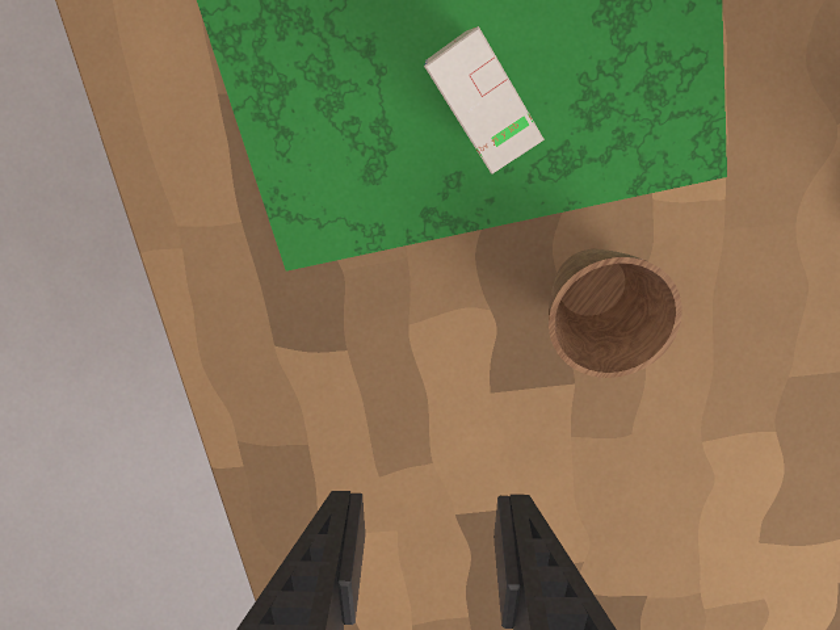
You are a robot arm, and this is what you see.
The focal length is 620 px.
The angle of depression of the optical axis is 66 deg.
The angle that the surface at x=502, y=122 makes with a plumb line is 90 deg.
